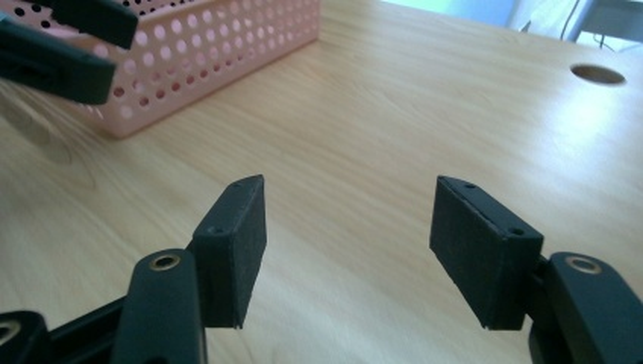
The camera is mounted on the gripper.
How much more distant than point 190,266 is point 405,298 (centimeters)?
10.3 cm
From the camera, how far is point 557,258 (centimeters)?
6.7 cm
What distance is point 402,305 from the camera at (centimeters)?
16.6 cm
What's the camera's distance to point 345,185 (centimeters)?
22.7 cm
How far from point 410,152 is point 345,185 (centimeters)?
6.4 cm
is point 410,152 closer than 10 cm to the camera
no
How far away from the viewer does point 539,141 sit (centimeters)?
26.4 cm
Any idea how far point 405,298 is from point 402,305 (centimeters)?
0.5 cm
